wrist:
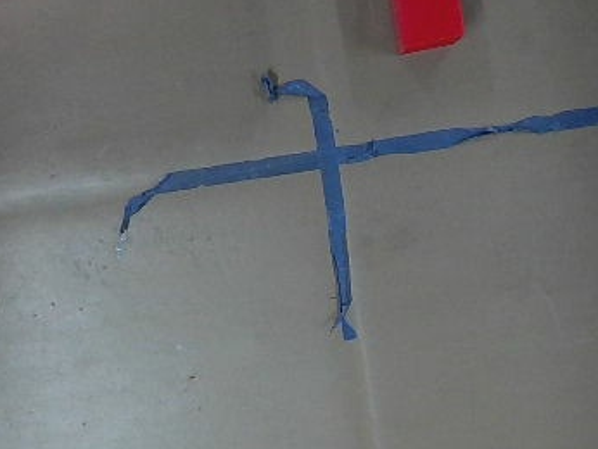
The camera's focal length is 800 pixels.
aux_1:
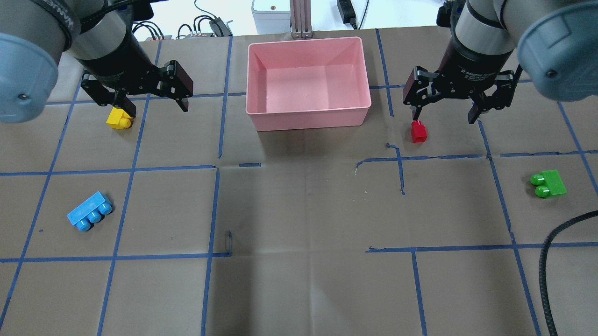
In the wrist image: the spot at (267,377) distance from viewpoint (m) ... 0.454
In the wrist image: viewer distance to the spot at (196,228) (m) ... 0.444
